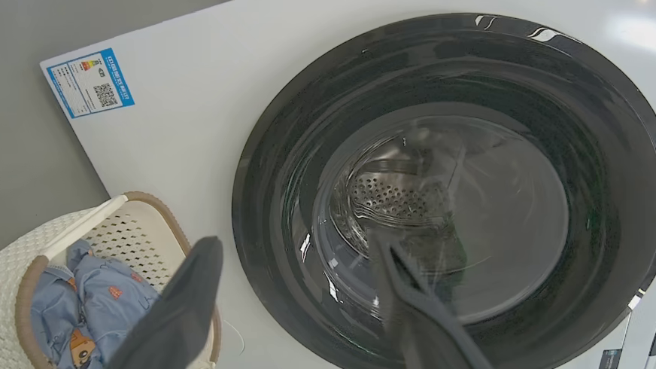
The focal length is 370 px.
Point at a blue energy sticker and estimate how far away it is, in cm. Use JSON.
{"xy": [87, 76], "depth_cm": 42.3}
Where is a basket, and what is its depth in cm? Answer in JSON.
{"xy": [131, 230], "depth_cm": 47.3}
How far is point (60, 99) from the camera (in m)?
0.447
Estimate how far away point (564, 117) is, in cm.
33.0
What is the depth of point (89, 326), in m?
0.410
